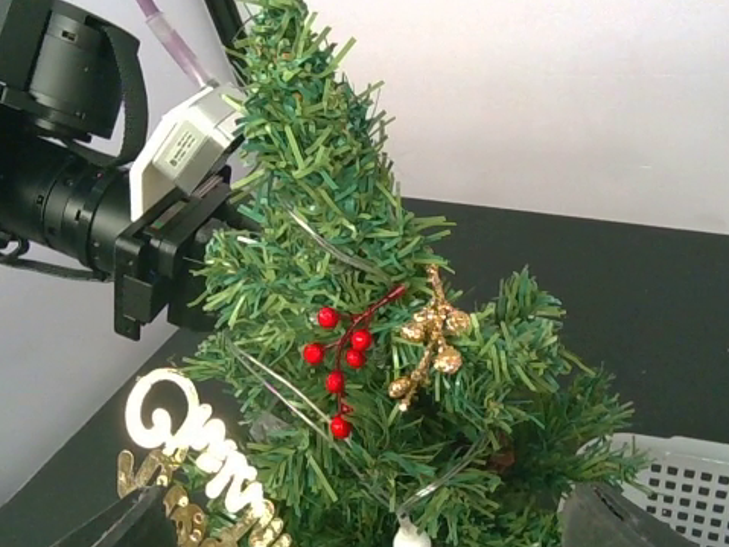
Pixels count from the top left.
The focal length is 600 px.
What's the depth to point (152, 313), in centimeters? 29.6
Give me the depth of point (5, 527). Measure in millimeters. 637
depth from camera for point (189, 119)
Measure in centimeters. 26.0
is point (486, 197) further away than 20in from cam yes
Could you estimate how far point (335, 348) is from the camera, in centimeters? 24.7
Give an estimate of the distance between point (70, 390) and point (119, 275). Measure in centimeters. 58.4
